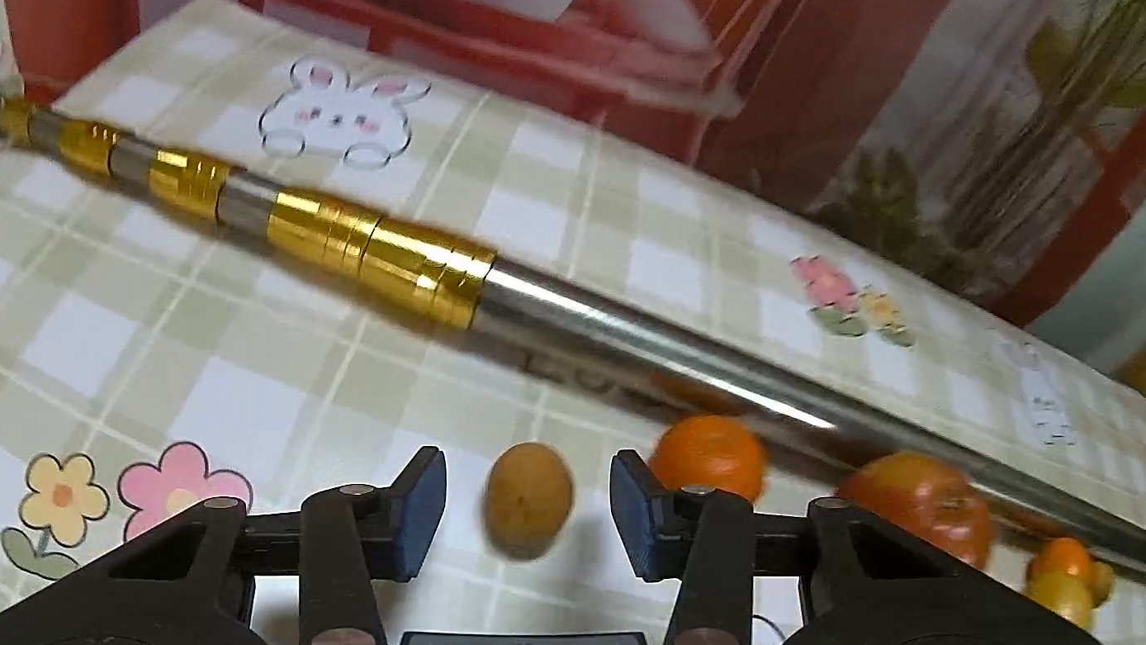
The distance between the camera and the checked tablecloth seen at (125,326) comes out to 17.3 cm.
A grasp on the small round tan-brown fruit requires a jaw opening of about 2.5 cm.
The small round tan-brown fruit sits 16.0 cm from the camera.
